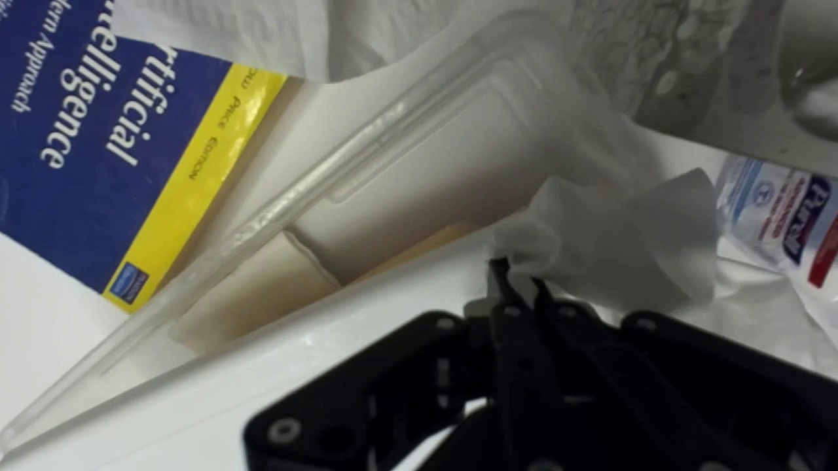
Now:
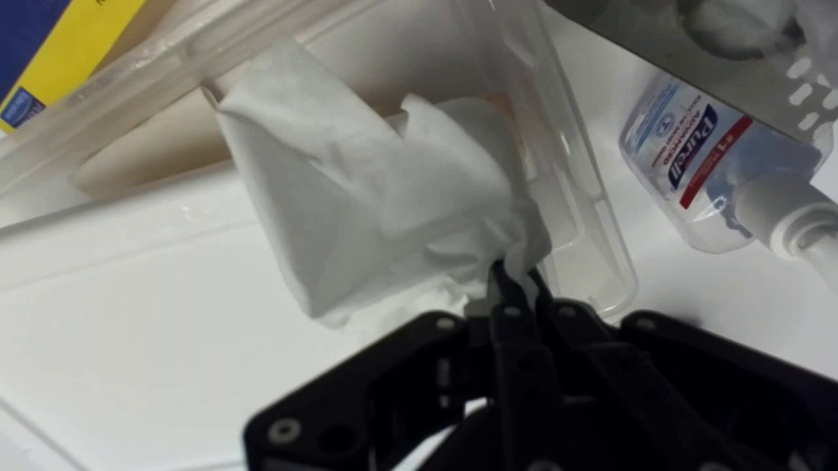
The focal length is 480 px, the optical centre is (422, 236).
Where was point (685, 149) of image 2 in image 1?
[797, 220]
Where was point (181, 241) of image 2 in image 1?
hidden
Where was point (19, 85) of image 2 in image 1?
[126, 260]
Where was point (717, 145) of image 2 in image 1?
[836, 215]
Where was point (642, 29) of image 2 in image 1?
[747, 130]
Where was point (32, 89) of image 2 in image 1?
[136, 262]
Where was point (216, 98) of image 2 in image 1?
[297, 237]
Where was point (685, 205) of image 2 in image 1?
[816, 284]
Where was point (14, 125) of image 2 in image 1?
[124, 298]
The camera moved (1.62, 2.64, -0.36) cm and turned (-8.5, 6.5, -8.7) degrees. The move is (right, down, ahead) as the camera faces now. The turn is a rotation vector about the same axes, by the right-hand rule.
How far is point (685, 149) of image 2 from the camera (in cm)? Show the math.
Same point in image 1: (797, 220)
Lens distortion: small
Corrected for the turn = (797, 220) rotated by (8.5, -6.5, 8.7) degrees = (722, 202)
Parallax in y = 202 − 149 = 53 px
Pixels from centre = 202 − 236 = -34 px
Depth = (focal length × move down − pixels from centre × move ahead) ÷ parallax = (480 × 2.64 − (-34) × (-0.36)) ÷ 53 = (1267.2 − 12.24) ÷ 53 = 1254.96 ÷ 53 = 23.7 cm
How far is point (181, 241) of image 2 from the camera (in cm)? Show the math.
Same point in image 1: hidden, so can't triangulate
Estimated depth ≈ 20.5 cm
